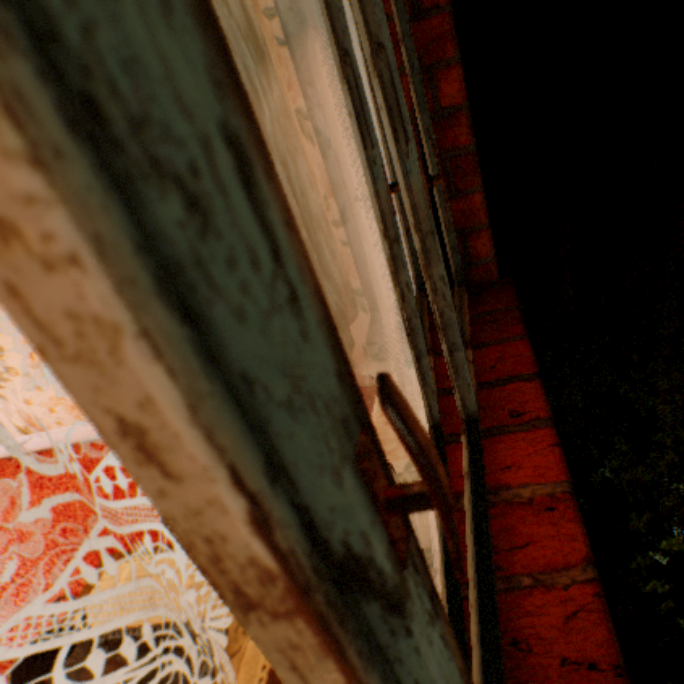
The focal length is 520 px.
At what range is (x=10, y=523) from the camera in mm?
2927

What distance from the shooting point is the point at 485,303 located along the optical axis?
6.24ft

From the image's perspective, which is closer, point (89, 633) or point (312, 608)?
point (312, 608)

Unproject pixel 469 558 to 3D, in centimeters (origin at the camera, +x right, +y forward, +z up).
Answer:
(23, 86, -39)

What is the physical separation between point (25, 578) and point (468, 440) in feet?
7.48

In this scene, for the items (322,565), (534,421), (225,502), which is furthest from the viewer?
(534,421)

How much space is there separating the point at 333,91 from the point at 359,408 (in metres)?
1.75

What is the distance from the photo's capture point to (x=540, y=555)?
884mm

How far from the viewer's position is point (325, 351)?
0.27 metres

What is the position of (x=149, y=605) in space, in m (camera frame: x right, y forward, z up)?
(-0.45, 1.22, -0.63)

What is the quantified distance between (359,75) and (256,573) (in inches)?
35.1

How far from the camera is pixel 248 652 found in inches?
39.4

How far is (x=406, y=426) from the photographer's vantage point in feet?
0.84

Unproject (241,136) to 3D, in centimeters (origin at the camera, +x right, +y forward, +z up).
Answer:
(-4, 24, 8)

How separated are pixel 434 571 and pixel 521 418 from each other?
49 cm

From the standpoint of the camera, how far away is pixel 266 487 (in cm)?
24

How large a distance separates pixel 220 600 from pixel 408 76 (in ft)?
5.24

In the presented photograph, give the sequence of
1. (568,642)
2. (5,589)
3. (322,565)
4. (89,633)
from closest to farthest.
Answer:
(322,565), (568,642), (89,633), (5,589)

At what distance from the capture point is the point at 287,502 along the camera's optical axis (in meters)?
0.26

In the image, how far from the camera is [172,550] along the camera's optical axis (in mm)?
1366

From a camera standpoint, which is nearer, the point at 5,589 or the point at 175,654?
the point at 175,654

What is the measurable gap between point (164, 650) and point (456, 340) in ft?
3.03

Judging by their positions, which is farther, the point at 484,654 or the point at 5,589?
the point at 5,589
